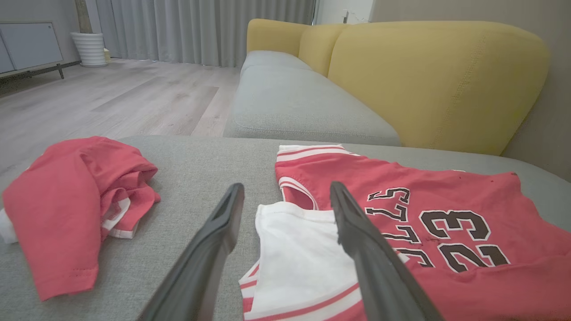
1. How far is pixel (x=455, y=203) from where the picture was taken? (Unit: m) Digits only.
0.297
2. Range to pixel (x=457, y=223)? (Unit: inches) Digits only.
10.4
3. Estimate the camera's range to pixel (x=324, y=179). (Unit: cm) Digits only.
30.2
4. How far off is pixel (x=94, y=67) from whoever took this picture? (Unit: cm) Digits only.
249.9
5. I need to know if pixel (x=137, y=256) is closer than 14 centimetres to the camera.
No
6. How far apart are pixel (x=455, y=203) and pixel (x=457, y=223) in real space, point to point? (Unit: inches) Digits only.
1.7
